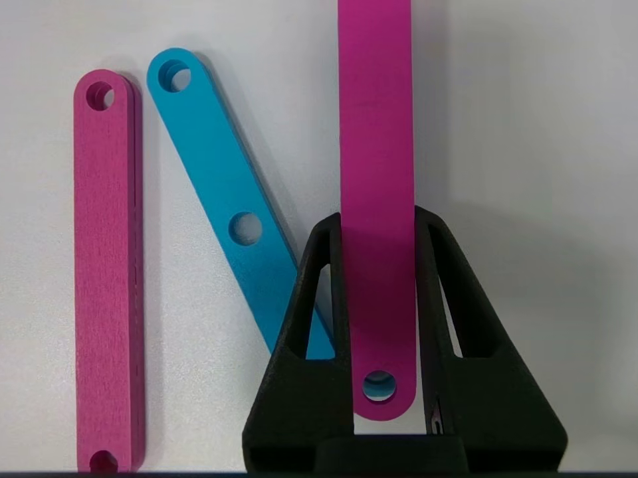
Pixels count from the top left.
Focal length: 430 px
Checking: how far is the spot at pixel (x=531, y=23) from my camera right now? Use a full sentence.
The range from the camera to the spot at pixel (x=531, y=23) is 0.125m.

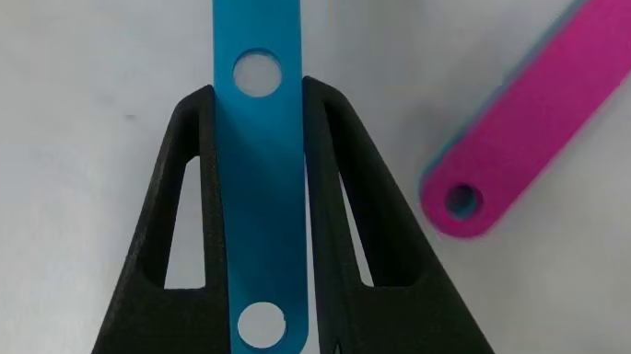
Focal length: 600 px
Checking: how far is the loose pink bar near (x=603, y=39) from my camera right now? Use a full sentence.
The range from the camera to the loose pink bar near (x=603, y=39) is 0.163m.

